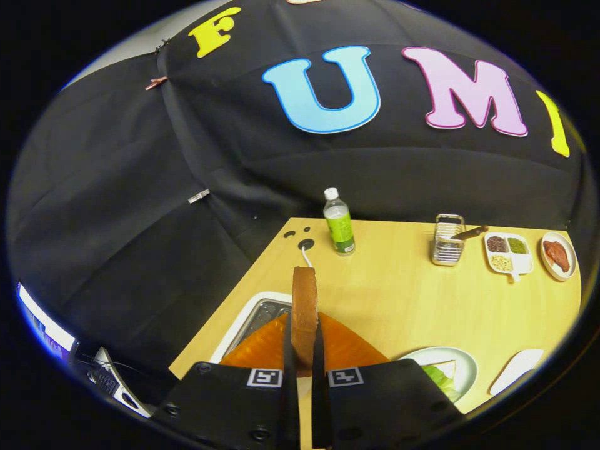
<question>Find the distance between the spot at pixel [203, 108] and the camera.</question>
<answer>Roughly 648 mm from the viewpoint.</answer>
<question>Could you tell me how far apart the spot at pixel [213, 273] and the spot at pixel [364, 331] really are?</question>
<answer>Looks like 721 mm.</answer>
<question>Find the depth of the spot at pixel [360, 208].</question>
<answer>720 mm, roughly.</answer>
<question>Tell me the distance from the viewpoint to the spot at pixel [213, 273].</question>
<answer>The depth is 845 mm.</answer>
